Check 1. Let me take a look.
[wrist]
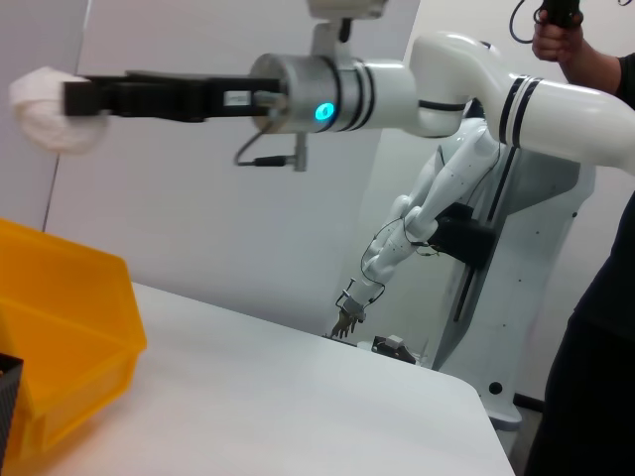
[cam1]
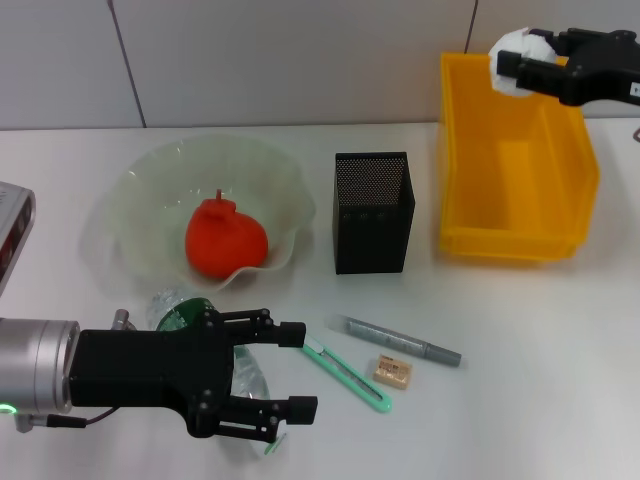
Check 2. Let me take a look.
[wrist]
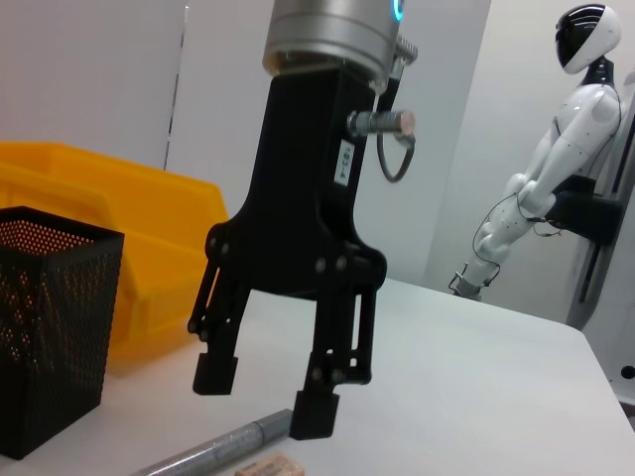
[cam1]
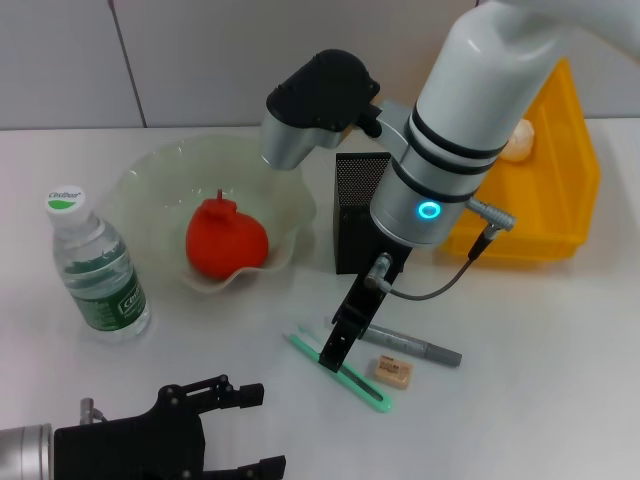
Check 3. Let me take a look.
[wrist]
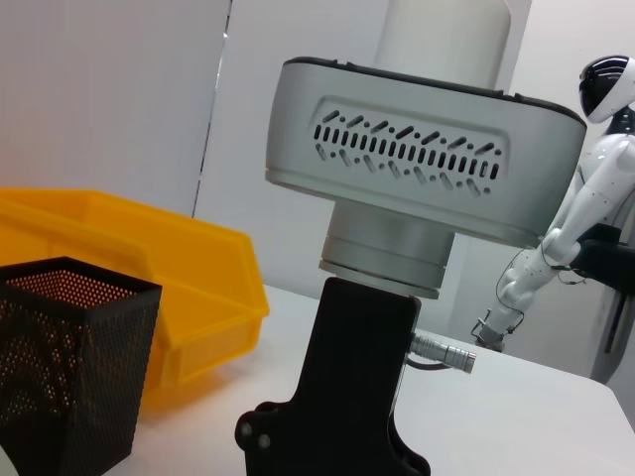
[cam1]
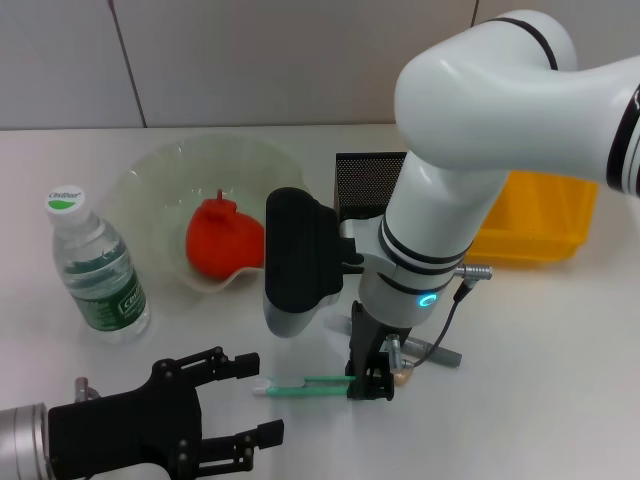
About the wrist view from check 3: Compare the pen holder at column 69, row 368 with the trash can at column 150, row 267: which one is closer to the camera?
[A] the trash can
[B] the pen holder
[B] the pen holder

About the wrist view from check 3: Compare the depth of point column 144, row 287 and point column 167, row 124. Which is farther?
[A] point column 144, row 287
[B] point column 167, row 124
[B] point column 167, row 124

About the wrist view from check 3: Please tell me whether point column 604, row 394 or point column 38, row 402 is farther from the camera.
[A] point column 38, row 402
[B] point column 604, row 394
[B] point column 604, row 394

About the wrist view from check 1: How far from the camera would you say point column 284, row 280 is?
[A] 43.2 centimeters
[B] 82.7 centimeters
[B] 82.7 centimeters

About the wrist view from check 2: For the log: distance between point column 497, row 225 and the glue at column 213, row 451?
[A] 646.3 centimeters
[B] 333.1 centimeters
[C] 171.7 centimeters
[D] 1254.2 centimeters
[C] 171.7 centimeters

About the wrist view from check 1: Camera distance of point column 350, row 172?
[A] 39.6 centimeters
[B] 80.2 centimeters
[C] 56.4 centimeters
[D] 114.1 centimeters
[B] 80.2 centimeters

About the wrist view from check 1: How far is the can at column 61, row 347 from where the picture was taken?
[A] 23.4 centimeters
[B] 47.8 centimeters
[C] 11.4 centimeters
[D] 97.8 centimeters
[B] 47.8 centimeters

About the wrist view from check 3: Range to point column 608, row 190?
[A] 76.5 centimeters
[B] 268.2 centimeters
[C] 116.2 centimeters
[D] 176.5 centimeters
[D] 176.5 centimeters

